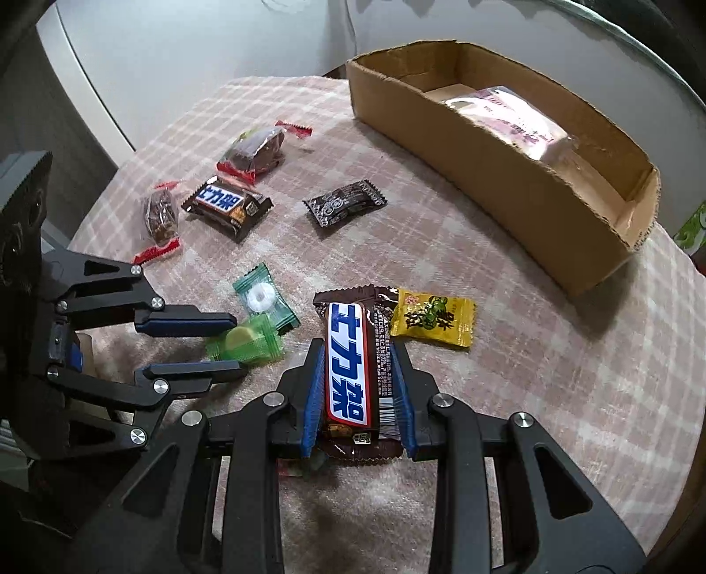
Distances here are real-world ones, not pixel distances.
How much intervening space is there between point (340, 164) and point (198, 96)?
395 millimetres

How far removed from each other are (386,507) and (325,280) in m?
0.132

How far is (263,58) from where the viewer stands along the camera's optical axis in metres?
0.416

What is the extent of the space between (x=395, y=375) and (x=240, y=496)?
0.071m

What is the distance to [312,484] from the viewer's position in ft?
0.353

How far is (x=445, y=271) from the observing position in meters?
0.155

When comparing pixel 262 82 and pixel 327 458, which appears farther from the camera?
pixel 262 82

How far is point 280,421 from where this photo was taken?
72 mm

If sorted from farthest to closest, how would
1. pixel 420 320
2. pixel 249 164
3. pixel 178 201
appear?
pixel 178 201 → pixel 249 164 → pixel 420 320

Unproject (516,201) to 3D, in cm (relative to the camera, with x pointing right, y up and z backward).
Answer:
(9.5, 4.5, -13.4)

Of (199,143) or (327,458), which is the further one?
(199,143)

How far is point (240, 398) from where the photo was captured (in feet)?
0.431

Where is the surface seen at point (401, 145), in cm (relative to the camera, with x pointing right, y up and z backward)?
(3.9, 11.1, -20.6)

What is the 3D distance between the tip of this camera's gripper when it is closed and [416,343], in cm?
3.3

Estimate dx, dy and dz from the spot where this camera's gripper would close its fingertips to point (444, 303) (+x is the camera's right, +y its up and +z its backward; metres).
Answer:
(0.047, 0.023, -0.011)

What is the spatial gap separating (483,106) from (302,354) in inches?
8.54

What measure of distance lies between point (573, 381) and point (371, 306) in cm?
13.1

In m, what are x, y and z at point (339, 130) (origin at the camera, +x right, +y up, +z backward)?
(-0.014, 0.140, -0.230)

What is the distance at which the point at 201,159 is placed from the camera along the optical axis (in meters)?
0.242

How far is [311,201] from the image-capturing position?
0.594 ft

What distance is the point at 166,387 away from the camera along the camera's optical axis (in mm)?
97

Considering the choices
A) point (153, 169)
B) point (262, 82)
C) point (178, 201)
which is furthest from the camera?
point (262, 82)

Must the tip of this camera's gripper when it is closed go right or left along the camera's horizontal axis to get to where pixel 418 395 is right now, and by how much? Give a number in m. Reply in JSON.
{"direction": "right", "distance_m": 0.020}

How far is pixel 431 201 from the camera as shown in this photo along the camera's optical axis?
0.589 feet

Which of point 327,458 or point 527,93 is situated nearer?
point 327,458

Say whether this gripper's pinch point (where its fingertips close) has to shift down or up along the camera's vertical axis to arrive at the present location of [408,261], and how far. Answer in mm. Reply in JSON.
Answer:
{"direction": "up", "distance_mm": 47}

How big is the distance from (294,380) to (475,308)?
104 millimetres
